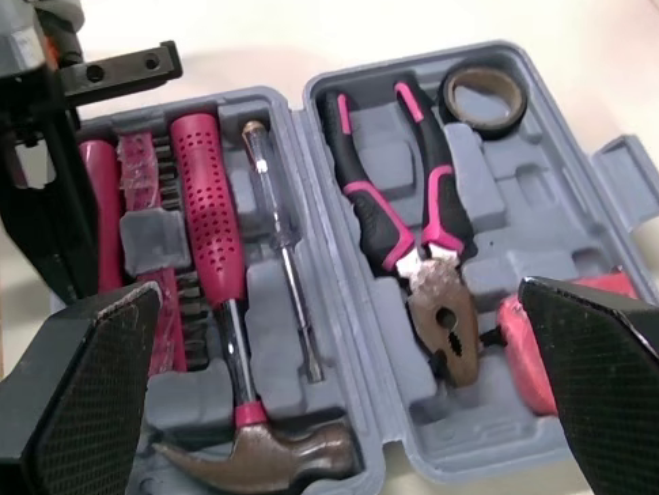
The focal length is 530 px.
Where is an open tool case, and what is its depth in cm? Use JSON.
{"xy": [552, 219], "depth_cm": 23.9}
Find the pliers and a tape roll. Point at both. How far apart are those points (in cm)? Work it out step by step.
Pliers: pixel (430, 282), depth ≈ 22.3 cm
Tape roll: pixel (457, 104), depth ≈ 27.0 cm
Difference across the image ≈ 9.2 cm
Depth difference = 27.0 − 22.3 = 4.7 cm
Total distance = √(difference across the image² + depth difference²) = √(9.2² + 4.7²) = 10.3 cm
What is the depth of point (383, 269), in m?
0.232
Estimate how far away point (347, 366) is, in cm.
20.7
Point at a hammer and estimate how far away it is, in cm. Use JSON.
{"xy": [215, 229], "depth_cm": 23.8}
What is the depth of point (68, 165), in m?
0.185
